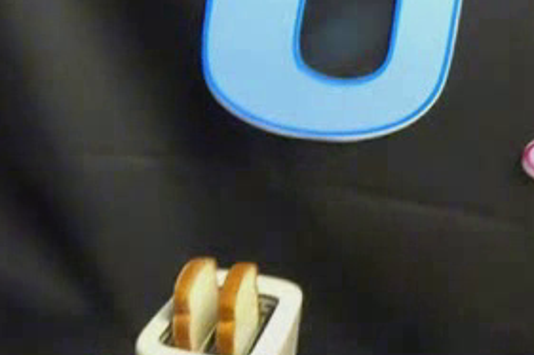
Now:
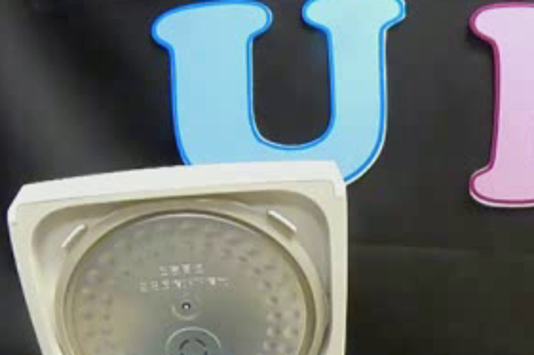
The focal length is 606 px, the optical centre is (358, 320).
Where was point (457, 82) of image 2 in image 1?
[531, 43]
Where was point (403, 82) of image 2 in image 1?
[475, 32]
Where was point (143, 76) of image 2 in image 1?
out of view
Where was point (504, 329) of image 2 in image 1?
[527, 312]
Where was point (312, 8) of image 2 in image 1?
out of view
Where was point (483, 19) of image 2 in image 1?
out of view
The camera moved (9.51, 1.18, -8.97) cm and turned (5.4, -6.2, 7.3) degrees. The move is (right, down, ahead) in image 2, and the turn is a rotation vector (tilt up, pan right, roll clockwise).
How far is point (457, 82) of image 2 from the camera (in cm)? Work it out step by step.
Match in image 1: (531, 43)
Lens distortion: too large to triangulate
Estimated depth ≈ 69.9 cm
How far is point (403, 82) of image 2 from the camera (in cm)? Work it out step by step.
Match in image 1: (475, 32)
Lens distortion: too large to triangulate
Estimated depth ≈ 70.5 cm
